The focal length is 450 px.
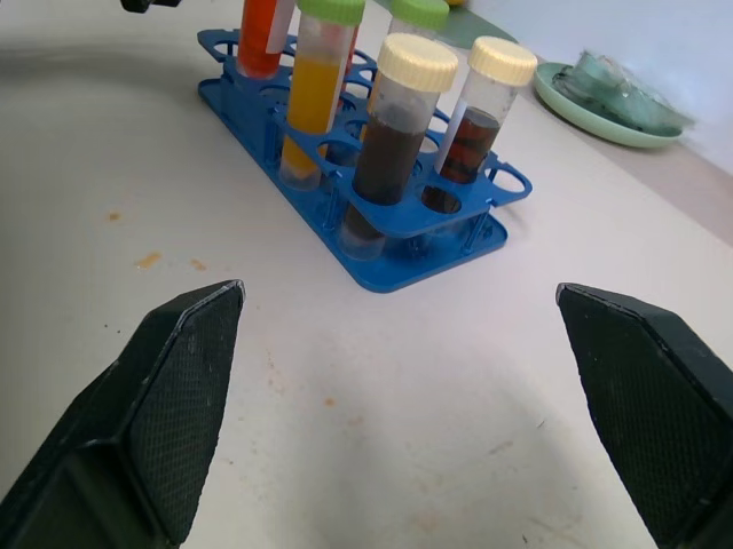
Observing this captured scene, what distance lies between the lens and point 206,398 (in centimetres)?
7.9

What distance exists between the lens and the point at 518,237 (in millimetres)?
327

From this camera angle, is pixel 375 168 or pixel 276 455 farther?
pixel 375 168

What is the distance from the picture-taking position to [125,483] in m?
0.057

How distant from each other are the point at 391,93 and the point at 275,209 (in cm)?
11.2

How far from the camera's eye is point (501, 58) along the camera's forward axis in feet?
0.739

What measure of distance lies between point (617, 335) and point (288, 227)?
0.710 feet

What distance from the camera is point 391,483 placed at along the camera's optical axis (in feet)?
0.581

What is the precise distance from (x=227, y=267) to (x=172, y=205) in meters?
0.058

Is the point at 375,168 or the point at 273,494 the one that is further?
the point at 375,168

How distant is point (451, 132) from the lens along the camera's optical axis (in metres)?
0.260

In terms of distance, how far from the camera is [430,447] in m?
0.192

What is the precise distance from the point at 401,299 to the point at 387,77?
0.378 feet

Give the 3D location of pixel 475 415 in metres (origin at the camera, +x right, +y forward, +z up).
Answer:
(0.053, 0.209, -0.066)

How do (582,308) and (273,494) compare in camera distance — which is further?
(273,494)

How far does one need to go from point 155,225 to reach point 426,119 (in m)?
0.153

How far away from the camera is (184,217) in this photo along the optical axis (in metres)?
0.256

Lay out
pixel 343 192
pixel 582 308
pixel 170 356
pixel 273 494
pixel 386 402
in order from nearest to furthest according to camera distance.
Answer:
pixel 170 356 → pixel 582 308 → pixel 273 494 → pixel 386 402 → pixel 343 192

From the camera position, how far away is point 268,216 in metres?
0.276

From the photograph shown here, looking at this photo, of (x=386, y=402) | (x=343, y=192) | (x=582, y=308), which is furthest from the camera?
(x=343, y=192)

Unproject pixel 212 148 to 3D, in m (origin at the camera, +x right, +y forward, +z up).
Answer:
(-0.102, 0.312, 0.087)

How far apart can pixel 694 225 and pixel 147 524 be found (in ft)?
1.633

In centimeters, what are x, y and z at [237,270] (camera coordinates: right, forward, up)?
(-6.4, 23.8, 0.2)
